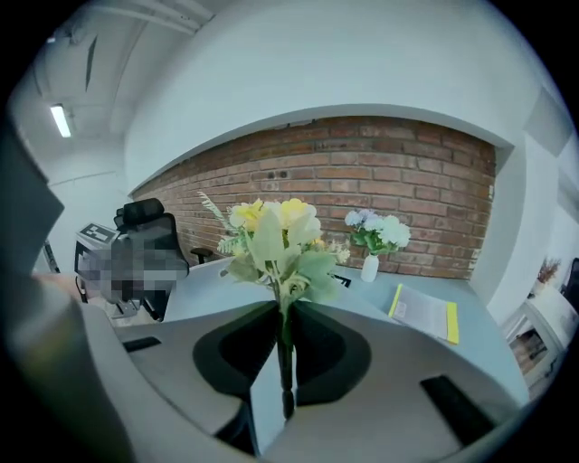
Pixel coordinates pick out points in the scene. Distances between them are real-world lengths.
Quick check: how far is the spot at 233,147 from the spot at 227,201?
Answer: 0.331 meters
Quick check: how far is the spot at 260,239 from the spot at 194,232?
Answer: 1.341 meters
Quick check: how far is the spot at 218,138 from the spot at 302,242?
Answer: 0.800 meters
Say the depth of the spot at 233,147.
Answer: 0.694 meters
